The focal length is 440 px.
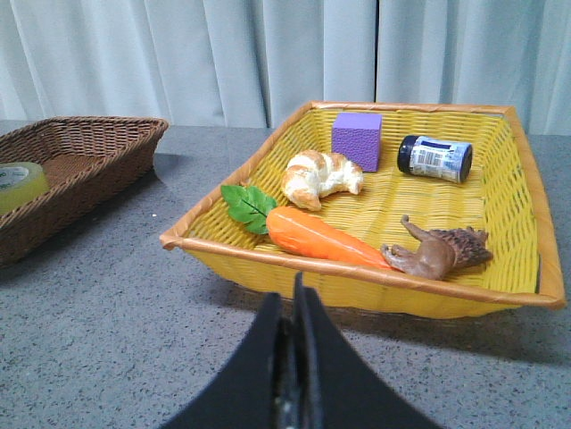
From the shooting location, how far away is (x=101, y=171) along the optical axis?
20.54 inches

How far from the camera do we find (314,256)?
401mm

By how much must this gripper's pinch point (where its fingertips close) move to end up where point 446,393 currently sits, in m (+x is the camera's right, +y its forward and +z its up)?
(0.106, 0.179, -0.094)

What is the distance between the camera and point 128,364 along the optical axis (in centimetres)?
33.6

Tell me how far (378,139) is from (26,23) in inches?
28.77

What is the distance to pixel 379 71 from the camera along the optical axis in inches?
27.99

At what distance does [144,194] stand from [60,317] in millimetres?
236

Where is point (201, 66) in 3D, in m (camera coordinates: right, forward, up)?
(-0.146, 0.794, 0.247)

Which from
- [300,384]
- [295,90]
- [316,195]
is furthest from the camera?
[295,90]

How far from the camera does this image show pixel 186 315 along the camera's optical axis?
0.379 m

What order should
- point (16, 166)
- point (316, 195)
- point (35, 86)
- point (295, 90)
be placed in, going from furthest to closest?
point (35, 86) → point (295, 90) → point (16, 166) → point (316, 195)

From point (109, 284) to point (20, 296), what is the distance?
0.266 ft

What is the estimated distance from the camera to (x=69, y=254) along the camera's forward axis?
478mm

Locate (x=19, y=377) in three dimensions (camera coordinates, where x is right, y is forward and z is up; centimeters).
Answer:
(-19.7, 33.2, -13.0)

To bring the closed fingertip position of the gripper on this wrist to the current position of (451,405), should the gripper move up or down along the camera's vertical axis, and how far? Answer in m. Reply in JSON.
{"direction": "down", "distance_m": 0.098}

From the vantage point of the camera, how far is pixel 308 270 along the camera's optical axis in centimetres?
32.4

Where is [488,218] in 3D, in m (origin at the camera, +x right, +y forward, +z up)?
(0.214, 0.460, -0.015)

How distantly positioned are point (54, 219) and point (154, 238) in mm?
109

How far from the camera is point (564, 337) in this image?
0.330m

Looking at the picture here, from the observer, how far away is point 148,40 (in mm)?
796

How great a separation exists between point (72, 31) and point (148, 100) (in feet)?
0.605

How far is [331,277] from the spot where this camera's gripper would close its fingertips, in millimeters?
213

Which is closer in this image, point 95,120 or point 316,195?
point 316,195

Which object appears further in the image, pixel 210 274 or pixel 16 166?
pixel 16 166

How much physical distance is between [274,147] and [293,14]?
0.283 m

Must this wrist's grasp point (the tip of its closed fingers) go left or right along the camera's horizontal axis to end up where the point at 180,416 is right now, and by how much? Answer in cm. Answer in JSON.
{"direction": "left", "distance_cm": 1.8}

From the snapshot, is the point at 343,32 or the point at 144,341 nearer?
the point at 144,341
